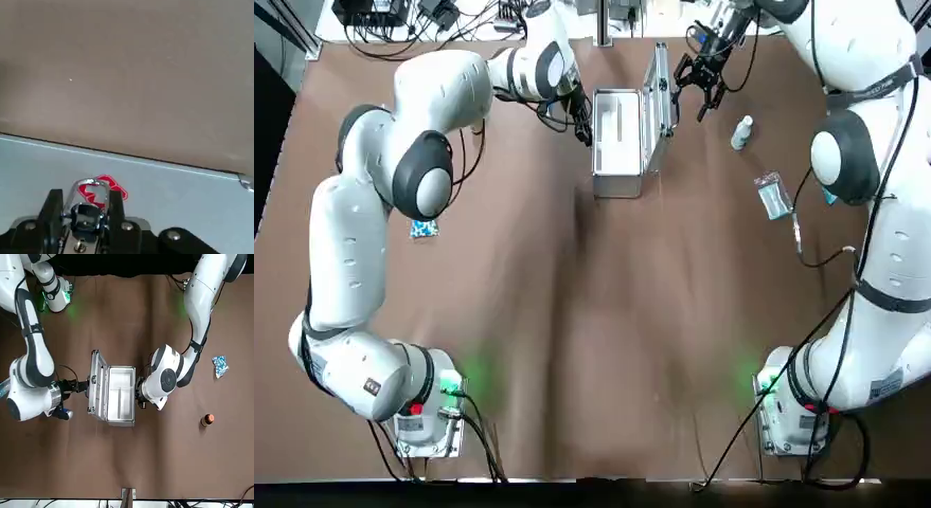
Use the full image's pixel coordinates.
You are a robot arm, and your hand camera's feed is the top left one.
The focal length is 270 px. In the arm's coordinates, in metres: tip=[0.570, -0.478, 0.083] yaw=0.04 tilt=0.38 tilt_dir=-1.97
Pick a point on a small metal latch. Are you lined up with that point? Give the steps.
Small metal latch: at (82, 221)
Going straight down, the gripper lands at: (87, 204)
Offset right in the picture: about 0.001 m
Offset up in the picture: about 0.003 m
Picture right, in the arm's axes = (cos(yaw), sin(yaw)) = (cos(0.04), sin(0.04)) = (0.999, 0.040)
Picture up, in the arm's axes = (-sin(yaw), cos(yaw)) = (-0.040, 0.999)
Move = offset right * picture right + offset up * picture up = 0.001 * (0.999, 0.040) + 0.003 * (-0.040, 0.999) = (0.001, 0.003) m
Goal = tip + move = (0.570, -0.478) + (0.001, 0.003) = (0.571, -0.475) m
Length of the move = sqrt(0.001^2 + 0.003^2) = 0.003 m
Lined up (within 0.02 m)? 0.003 < 0.02, so yes
